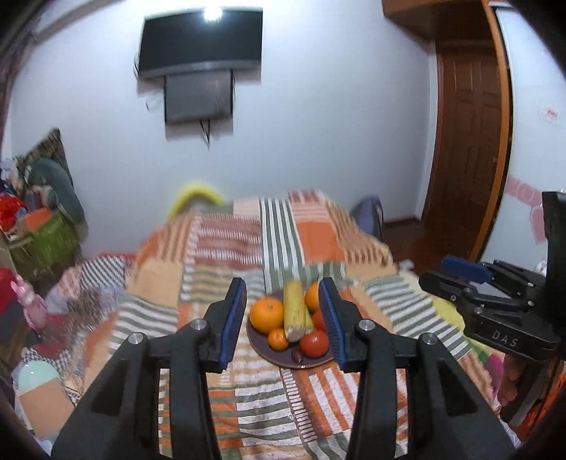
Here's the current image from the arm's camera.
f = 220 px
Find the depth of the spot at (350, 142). 1.463 meters
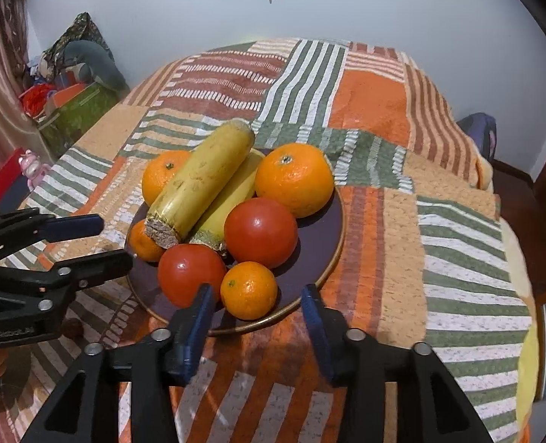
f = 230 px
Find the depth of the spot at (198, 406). 0.099 meters
